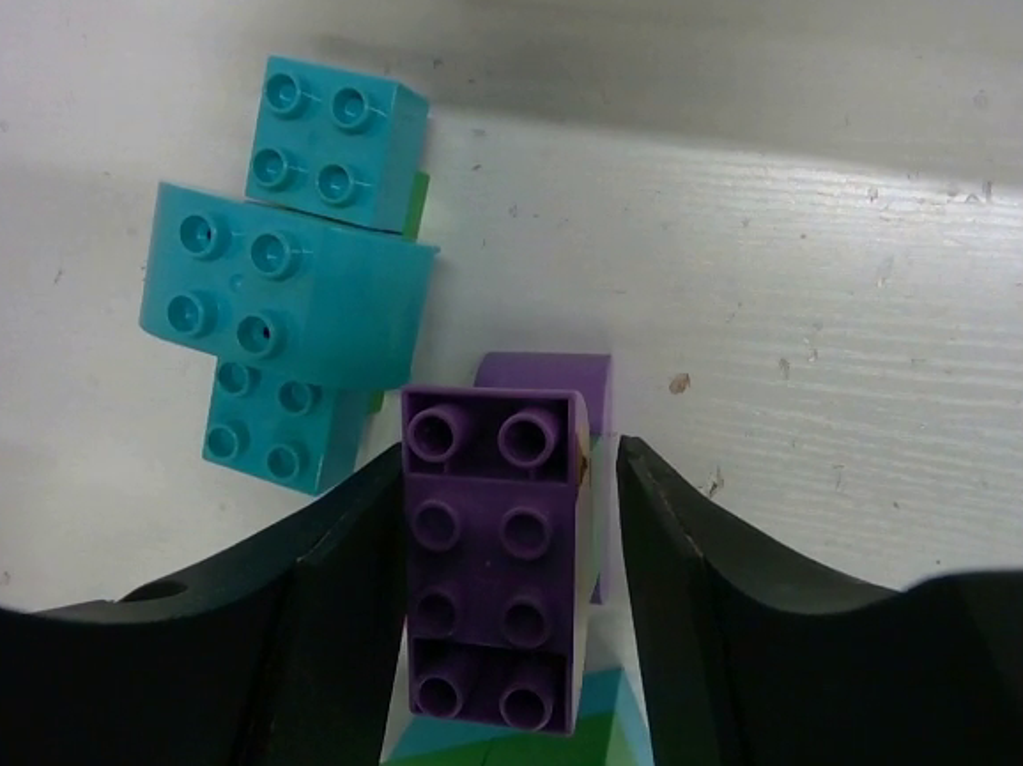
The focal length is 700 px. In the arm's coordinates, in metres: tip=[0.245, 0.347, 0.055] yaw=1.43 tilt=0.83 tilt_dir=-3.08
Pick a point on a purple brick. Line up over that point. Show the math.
Purple brick: at (494, 457)
Going straight down, the gripper lands at: (518, 454)
Error right in the image ≈ 0.003 m
Error up in the image ≈ 0.005 m
Image right, in the arm's axes = (cos(yaw), sin(yaw)) = (cos(1.43), sin(1.43)) = (0.140, 0.990)
Image up, in the arm's axes = (-sin(yaw), cos(yaw)) = (-0.990, 0.140)
Move = error right · image right + error up · image up = 0.003 · (0.140, 0.990) + 0.005 · (-0.990, 0.140) = (-0.005, 0.004) m
New position = tip + move = (0.245, 0.347) + (-0.005, 0.004) = (0.240, 0.351) m
Distance to move = √((-0.005)² + 0.004²) = 0.006 m
Lined up already (within 0.02 m)? 0.006 < 0.02, so yes
